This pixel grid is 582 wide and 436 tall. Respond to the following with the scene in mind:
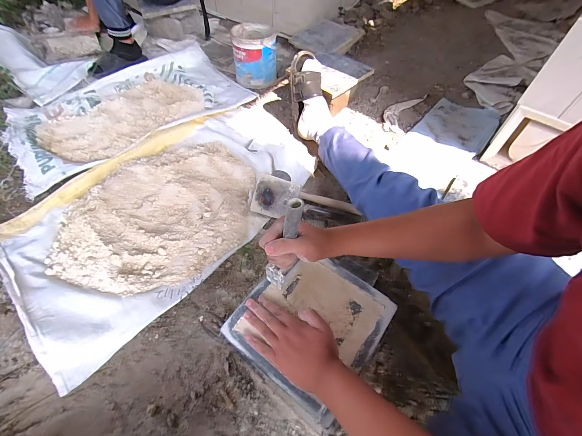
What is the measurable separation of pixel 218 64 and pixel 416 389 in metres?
1.423

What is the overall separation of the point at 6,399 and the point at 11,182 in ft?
2.088

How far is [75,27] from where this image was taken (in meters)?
1.157

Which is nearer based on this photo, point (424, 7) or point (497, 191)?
point (497, 191)

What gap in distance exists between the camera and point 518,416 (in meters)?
0.329

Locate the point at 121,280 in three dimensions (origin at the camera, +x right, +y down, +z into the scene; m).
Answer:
(-0.392, 0.144, 0.649)

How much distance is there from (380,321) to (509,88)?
123.9 cm

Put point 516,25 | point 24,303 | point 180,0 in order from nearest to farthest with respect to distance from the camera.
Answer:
point 24,303
point 180,0
point 516,25

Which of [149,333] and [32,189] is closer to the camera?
[149,333]

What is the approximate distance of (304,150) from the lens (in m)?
0.946

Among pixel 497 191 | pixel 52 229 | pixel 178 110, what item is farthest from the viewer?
pixel 178 110

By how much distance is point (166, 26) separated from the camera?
4.447 ft

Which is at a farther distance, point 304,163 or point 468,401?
point 304,163

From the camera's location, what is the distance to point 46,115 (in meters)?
1.048

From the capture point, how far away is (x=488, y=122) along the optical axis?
3.515 feet

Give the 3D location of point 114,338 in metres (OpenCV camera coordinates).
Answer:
(-0.373, 0.254, 0.593)

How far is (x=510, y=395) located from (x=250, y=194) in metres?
0.709

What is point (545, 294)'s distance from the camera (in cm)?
40.7

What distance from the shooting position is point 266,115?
1093 mm

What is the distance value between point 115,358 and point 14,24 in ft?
5.958

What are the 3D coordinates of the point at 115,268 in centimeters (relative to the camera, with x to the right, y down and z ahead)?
(-41.5, 11.9, 66.5)

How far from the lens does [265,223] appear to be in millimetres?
799

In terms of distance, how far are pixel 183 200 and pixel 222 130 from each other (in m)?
0.329
